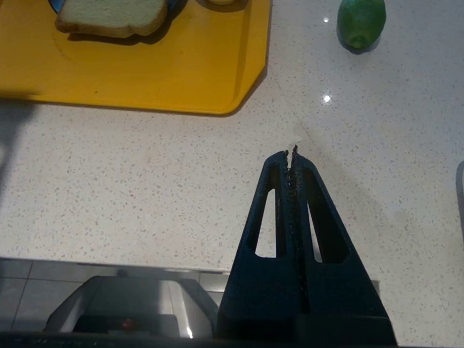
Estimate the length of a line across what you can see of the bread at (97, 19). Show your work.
Physical size ≈ 13.7 cm
Endpoints: (56, 19), (164, 19)
Apparent size = 164 - 56 = 108 px
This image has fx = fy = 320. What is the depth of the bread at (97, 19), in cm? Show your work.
Distance = focal length * physical size / apparent size = 320 * 13.7 / 108 = 40.6 cm
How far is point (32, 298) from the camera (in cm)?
102.0
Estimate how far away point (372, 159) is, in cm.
38.9
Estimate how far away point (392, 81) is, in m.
0.434
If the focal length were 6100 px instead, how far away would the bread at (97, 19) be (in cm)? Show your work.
Distance = focal length * physical size / apparent size = 6100 * 13.7 / 108 = 773.8 cm
